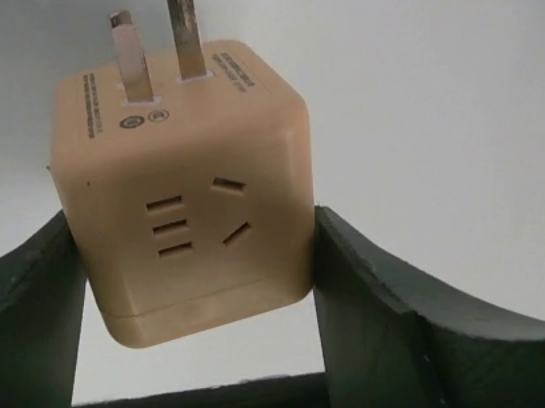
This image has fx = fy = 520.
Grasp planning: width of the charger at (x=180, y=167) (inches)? 2.2 inches
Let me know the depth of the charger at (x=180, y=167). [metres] 0.109 metres
